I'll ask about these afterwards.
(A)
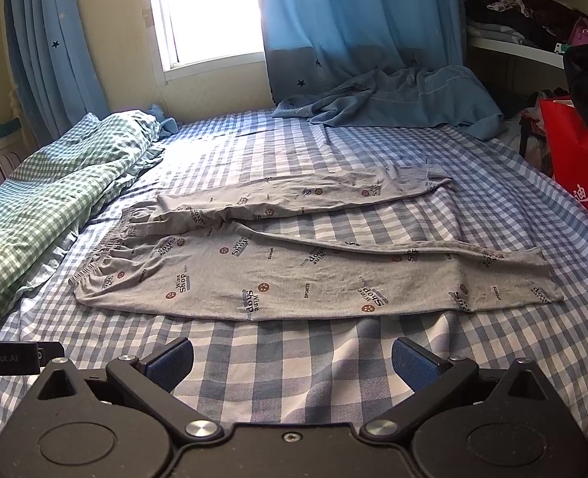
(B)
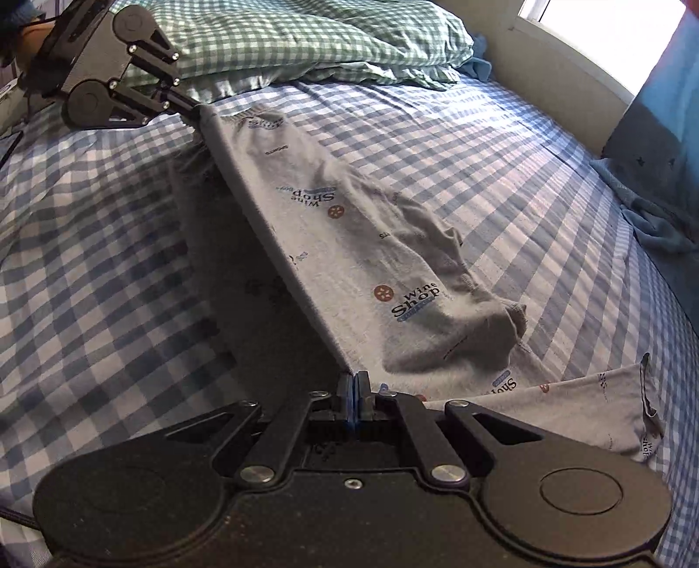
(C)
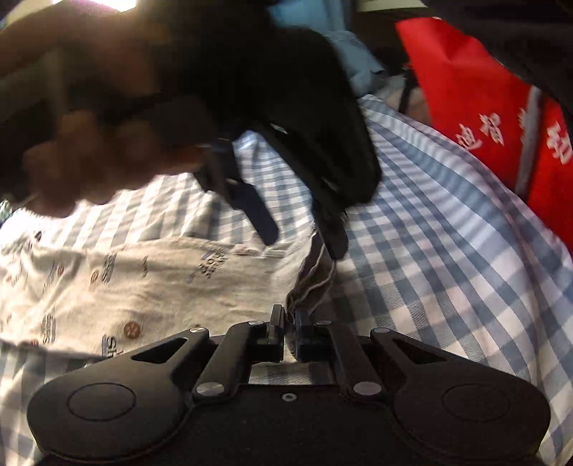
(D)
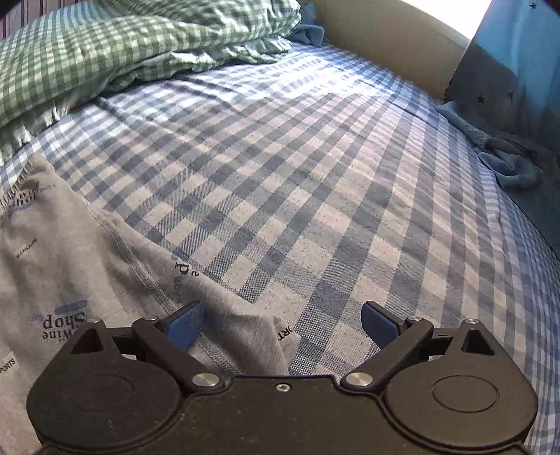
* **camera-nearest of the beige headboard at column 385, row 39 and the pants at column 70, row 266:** pants
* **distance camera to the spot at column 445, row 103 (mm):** 605
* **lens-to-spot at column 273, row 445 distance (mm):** 38
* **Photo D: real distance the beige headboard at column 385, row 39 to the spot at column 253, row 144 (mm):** 804
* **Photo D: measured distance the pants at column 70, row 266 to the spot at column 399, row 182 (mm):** 368
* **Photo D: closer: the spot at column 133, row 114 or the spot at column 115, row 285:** spot at column 115, row 285
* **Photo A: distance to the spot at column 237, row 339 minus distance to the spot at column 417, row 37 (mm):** -805
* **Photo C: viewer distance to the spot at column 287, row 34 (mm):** 77
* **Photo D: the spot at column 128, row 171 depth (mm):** 231
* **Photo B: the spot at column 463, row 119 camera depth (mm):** 570
